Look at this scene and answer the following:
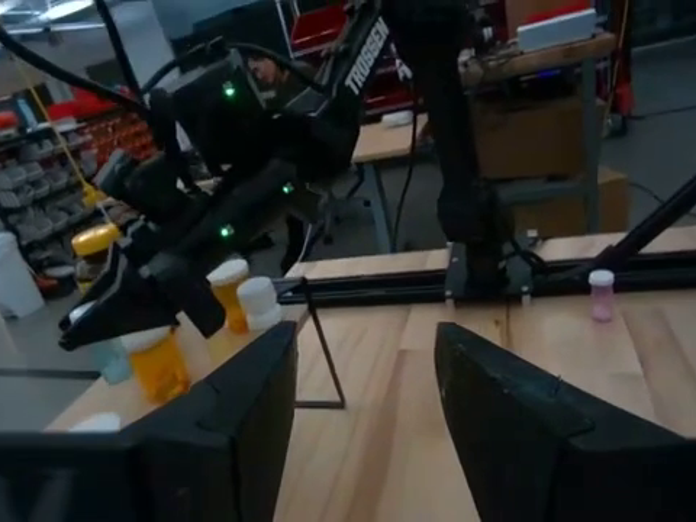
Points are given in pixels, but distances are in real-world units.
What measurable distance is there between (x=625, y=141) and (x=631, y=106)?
28.69 inches

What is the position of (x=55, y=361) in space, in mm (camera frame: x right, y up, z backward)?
(-1781, -614, -2772)

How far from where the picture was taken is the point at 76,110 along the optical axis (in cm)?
419.8

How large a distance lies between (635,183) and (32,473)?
3.675 m

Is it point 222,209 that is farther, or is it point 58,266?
point 58,266

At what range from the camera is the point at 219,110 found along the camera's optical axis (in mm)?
326

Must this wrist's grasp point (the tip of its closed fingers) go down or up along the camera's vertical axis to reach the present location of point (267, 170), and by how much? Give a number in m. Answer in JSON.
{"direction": "up", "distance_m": 0.091}

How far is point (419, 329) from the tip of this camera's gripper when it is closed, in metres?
0.591

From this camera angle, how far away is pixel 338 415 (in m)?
0.563

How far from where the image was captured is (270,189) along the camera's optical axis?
0.365 metres

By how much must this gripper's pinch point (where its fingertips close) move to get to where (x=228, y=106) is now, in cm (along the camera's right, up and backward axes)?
(-9.1, 12.9, -21.9)

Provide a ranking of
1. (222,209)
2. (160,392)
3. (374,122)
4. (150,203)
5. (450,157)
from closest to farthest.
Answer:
(150,203) → (222,209) → (160,392) → (450,157) → (374,122)

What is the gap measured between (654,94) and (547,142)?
330.0 centimetres

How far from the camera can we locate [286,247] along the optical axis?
3342 millimetres

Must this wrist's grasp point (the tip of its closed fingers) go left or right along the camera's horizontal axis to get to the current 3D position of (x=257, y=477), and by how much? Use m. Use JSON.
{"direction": "left", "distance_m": 0.019}

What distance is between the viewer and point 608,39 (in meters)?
2.103

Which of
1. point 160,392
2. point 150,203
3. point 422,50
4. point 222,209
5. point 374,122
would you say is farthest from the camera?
point 374,122

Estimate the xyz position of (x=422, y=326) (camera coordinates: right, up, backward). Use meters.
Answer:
(0.109, -0.097, -0.693)

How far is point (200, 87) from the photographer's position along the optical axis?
31.7cm

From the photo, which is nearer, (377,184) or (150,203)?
(150,203)

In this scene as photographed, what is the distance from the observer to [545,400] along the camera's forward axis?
69 mm

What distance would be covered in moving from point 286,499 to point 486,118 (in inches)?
91.95

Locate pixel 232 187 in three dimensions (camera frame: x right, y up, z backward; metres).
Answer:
(-0.089, 0.056, -0.358)

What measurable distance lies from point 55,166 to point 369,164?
2.917 meters

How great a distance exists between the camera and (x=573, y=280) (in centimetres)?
68.1

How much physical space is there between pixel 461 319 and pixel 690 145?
377.2 cm

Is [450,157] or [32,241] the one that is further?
[32,241]
